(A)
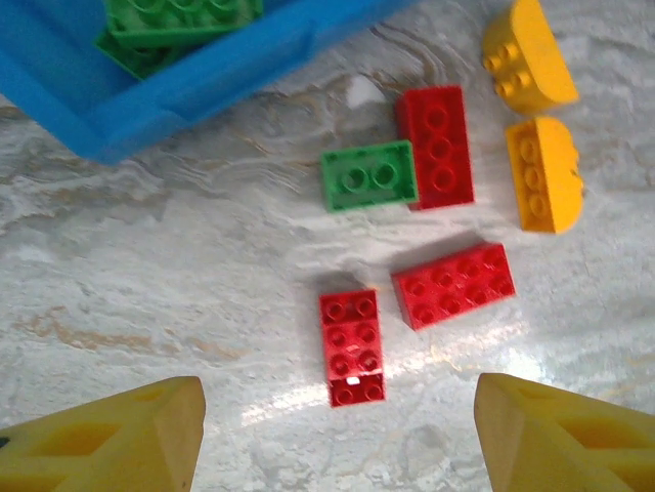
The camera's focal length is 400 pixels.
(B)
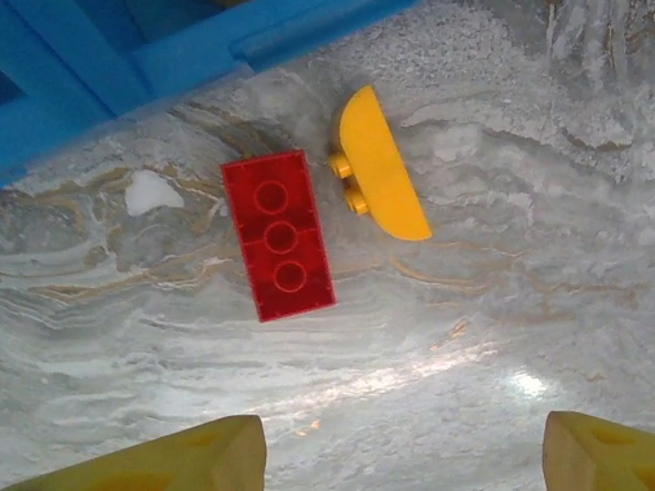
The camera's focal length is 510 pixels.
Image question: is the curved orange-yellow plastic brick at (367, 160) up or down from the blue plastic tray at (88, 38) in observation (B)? Down
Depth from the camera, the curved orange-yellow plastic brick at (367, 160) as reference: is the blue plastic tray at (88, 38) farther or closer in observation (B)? Closer
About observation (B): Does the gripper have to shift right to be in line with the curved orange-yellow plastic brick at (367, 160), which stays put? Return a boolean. False
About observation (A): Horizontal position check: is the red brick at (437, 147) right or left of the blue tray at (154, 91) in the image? Right
